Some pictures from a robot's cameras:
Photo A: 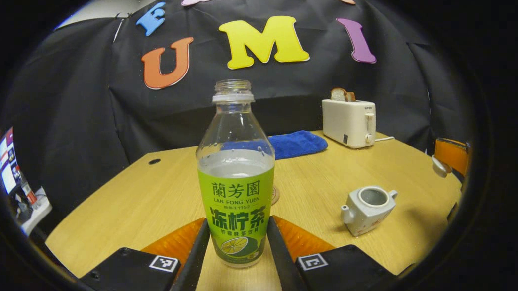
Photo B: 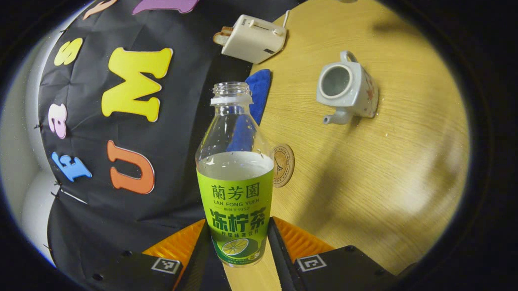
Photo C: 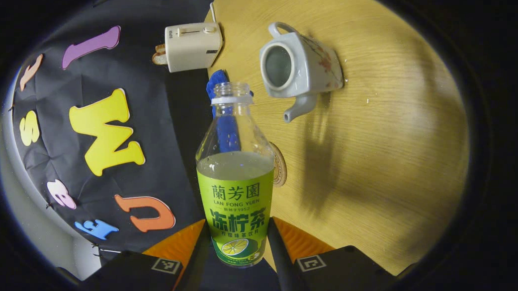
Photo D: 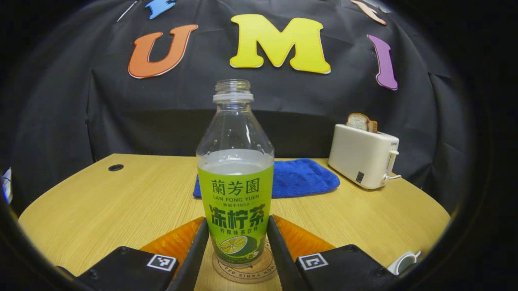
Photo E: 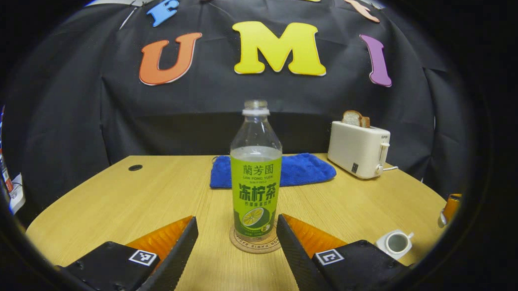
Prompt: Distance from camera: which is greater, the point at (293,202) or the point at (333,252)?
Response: point at (293,202)

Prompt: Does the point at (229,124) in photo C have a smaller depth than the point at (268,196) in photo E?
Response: yes

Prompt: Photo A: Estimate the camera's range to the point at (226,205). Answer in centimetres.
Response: 9.8

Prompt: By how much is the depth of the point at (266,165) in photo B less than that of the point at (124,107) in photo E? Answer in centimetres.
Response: 38.6

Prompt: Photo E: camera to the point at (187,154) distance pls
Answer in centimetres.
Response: 56.2

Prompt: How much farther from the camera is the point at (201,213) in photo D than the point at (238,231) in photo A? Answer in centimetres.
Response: 11.8

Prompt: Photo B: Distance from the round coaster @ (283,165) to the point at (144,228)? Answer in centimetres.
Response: 89.4

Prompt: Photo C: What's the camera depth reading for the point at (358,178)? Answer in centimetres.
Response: 14.4

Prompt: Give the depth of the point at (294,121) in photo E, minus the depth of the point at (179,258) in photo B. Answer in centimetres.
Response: 46.5

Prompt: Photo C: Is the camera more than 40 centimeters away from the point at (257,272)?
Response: yes

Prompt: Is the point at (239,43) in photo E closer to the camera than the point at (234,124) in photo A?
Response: no

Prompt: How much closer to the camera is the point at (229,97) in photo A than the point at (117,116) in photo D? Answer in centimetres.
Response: 32.6

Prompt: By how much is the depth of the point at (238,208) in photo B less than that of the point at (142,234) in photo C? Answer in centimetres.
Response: 46.0

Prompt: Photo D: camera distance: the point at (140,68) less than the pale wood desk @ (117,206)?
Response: no

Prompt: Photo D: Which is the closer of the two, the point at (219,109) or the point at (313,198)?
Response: point at (219,109)

